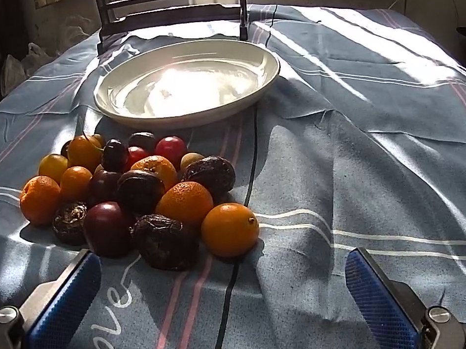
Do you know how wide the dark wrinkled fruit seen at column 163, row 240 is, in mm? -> That'd be about 45 mm.
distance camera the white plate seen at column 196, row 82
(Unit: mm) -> Around 429 mm.
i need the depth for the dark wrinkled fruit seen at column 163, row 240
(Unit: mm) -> Roughly 187 mm.
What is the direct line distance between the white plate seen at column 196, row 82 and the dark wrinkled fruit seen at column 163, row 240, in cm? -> 29.5 cm or so.
